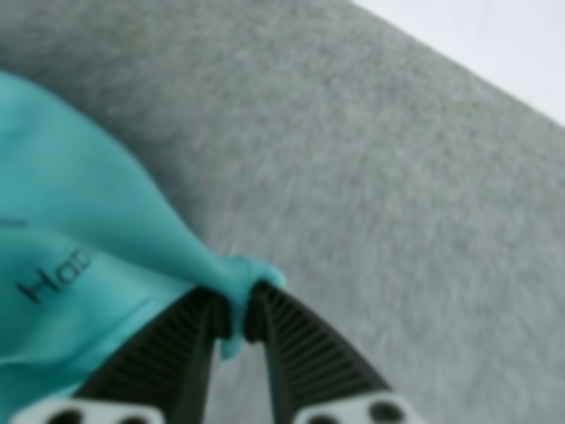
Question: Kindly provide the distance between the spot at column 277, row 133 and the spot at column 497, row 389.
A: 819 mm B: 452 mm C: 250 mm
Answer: C

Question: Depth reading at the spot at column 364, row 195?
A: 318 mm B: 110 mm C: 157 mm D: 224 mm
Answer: A

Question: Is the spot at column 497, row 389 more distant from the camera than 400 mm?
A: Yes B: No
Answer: B

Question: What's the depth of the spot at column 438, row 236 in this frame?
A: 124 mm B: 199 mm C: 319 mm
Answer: C

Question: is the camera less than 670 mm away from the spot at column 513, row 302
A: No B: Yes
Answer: B

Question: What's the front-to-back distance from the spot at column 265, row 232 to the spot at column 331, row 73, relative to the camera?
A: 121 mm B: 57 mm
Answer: B

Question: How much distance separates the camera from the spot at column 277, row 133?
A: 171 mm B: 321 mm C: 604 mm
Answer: B

